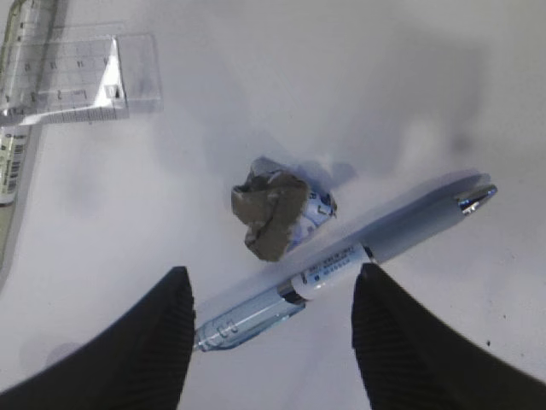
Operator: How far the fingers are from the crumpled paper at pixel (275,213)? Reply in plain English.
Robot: It's 1.4 inches.
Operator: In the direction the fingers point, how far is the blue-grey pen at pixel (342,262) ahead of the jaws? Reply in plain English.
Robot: 1.7 inches ahead.
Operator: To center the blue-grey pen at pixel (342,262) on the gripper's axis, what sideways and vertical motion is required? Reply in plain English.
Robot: Move the gripper 1.2 inches to the right and 1.0 inches down.
